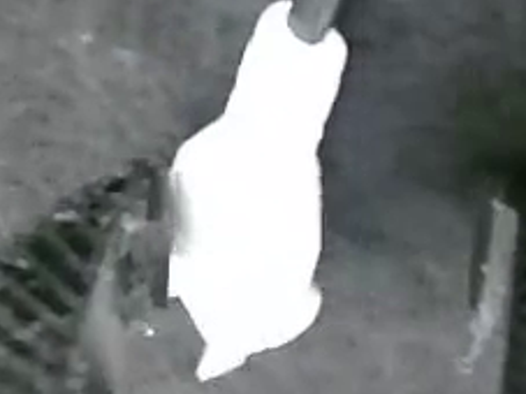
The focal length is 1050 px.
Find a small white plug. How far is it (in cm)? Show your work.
Position in the image: (246, 216)
Opposite edges: (169, 182), (321, 198)
Apparent size = √((321 − 169)² + (198 − 182)²) = 153 px
Real size ≈ 1.9 cm
Depth = focal length × real size / apparent size = 1050 × 1.9 / 153 = 13.0 cm
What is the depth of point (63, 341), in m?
0.098
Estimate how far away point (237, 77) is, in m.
0.118
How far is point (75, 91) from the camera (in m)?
0.127
